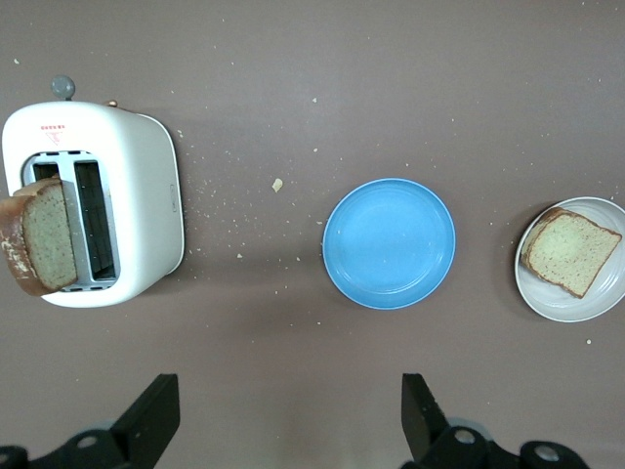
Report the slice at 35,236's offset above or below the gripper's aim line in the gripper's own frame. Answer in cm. 4.8 cm up
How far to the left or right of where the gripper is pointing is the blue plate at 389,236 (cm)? 12.2 cm right
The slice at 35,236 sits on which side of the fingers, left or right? Left
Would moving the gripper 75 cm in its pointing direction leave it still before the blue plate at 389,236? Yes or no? No
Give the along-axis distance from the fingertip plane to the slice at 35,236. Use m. Roughly 0.187 m
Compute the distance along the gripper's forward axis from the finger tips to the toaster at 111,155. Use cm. Roughly 24.0 cm
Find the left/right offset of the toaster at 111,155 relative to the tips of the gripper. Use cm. 20.3 cm left
